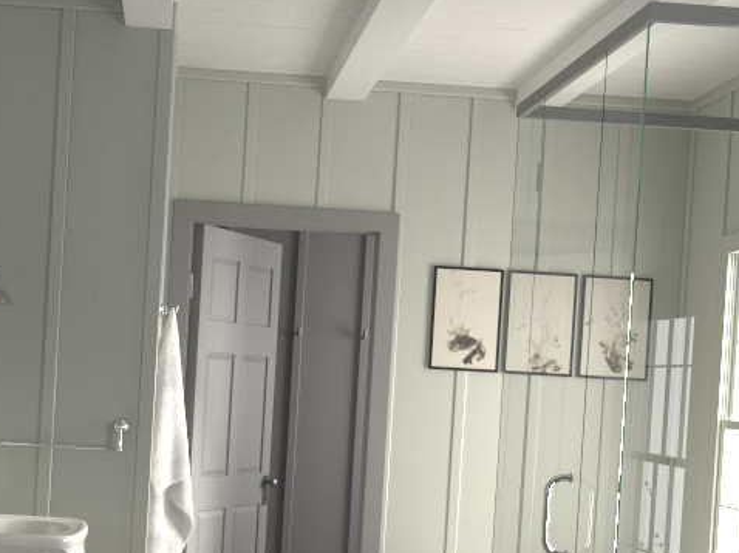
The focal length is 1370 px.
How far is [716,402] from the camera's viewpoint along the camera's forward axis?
334 centimetres

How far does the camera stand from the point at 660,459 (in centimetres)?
331

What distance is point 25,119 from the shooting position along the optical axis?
4980 mm

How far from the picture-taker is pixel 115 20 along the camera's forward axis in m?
5.05

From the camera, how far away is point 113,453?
494 centimetres

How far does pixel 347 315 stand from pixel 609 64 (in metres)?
3.94

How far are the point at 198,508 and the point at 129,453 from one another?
1.22 meters

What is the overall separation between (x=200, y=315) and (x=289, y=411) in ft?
4.69

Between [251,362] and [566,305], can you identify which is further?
[251,362]

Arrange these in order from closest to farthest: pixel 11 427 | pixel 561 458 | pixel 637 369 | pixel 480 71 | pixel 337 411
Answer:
pixel 637 369 → pixel 561 458 → pixel 11 427 → pixel 480 71 → pixel 337 411

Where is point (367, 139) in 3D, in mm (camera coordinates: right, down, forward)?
(-15, -604, 6201)

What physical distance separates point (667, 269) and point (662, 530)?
62cm

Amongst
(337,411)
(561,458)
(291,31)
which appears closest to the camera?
(561,458)

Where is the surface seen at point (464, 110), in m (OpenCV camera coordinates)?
(0.42, -0.73, 6.27)

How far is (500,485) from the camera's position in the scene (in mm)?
4421

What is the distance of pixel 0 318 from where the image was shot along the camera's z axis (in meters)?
4.91

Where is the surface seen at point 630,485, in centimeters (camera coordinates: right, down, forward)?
(62, 50, 329)

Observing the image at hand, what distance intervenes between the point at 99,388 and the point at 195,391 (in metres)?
1.12

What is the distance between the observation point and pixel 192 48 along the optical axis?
227 inches

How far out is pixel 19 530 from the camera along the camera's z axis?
14.9ft

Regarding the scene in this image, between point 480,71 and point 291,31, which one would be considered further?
point 480,71

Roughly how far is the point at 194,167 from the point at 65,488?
5.76 feet

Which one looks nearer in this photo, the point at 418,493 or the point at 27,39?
the point at 27,39
